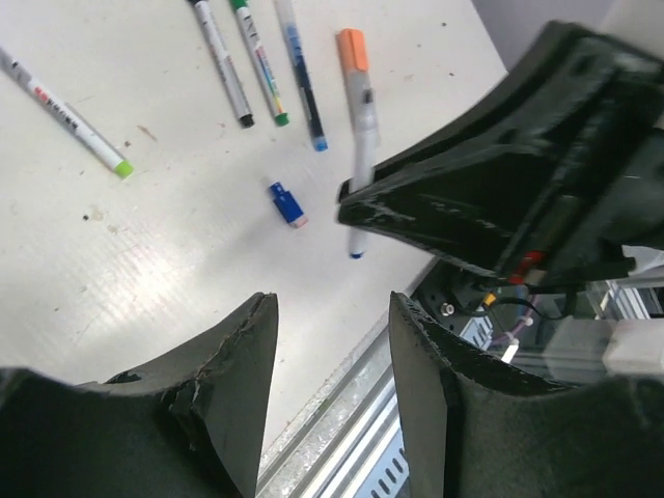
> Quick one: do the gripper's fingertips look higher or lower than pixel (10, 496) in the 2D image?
higher
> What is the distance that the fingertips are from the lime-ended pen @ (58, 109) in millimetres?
222 mm
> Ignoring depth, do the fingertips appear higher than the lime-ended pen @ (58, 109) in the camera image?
no
